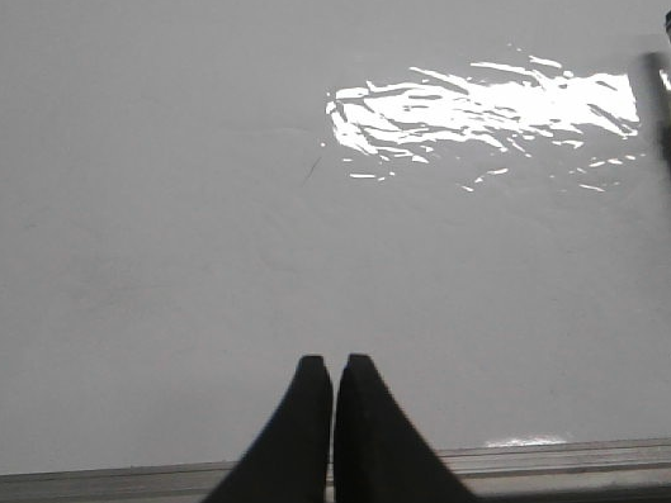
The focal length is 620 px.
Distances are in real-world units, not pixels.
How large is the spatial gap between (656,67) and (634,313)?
130mm

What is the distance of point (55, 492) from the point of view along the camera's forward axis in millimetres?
253

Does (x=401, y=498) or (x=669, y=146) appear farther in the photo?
(x=669, y=146)

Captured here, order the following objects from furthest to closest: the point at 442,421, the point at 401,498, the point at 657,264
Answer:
the point at 657,264 → the point at 442,421 → the point at 401,498

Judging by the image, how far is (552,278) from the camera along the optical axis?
283 mm

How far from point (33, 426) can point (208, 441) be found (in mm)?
71

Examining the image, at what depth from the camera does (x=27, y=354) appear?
0.877 feet

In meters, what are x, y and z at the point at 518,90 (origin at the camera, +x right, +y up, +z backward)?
(0.092, 0.081, -0.311)

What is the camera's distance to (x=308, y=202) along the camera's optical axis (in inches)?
11.50

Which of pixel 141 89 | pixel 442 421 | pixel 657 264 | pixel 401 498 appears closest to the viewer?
pixel 401 498

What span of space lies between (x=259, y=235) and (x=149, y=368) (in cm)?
7.4

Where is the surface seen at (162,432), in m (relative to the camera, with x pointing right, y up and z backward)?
(-0.070, -0.074, -0.260)

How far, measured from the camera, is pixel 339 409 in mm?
97

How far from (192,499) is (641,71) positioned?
0.951ft

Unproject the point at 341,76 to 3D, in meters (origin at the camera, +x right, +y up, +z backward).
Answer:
(0.003, 0.089, -0.312)

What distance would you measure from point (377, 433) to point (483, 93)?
25.7 cm

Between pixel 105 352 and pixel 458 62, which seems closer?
pixel 105 352

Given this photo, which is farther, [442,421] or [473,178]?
[473,178]

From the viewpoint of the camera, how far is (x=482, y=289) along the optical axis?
0.922 feet

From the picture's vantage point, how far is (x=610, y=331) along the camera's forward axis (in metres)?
0.276

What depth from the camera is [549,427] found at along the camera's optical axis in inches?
10.39

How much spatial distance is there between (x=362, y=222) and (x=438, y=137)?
5.8 cm

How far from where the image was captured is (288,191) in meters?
0.293
